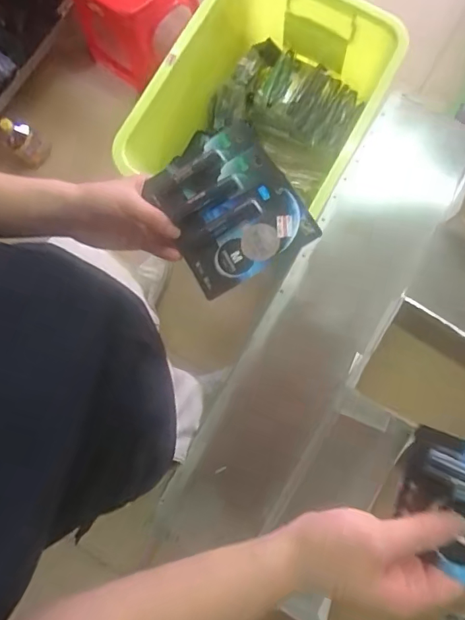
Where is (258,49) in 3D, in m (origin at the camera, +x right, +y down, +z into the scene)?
(0.060, -0.580, 0.998)

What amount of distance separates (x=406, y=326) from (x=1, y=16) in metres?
1.398

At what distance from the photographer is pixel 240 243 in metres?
0.478

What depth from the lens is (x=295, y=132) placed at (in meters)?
1.013

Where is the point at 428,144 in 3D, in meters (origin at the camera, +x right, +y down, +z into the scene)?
(0.325, -0.276, 0.729)

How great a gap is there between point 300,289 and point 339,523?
1.484 feet

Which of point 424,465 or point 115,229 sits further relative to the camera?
point 115,229

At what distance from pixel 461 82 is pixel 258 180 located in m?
1.735

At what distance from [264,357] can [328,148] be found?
53.3 centimetres

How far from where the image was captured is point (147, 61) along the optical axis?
142.5cm

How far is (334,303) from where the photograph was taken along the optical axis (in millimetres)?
741

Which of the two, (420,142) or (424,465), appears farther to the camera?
(420,142)

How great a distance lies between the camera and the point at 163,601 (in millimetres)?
360

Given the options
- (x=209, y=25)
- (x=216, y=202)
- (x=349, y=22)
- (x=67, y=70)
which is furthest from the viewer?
(x=67, y=70)

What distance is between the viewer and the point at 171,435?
651 mm

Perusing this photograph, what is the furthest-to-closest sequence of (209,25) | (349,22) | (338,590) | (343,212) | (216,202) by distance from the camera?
(209,25) → (349,22) → (343,212) → (216,202) → (338,590)

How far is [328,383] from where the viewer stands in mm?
733

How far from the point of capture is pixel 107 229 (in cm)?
49.2

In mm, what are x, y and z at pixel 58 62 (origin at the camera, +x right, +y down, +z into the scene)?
(-608, -877, 1668)

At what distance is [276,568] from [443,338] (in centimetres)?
47.6

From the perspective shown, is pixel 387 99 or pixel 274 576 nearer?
pixel 274 576

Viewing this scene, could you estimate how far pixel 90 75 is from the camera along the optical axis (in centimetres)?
165.7

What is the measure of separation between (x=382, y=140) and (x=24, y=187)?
0.553 meters
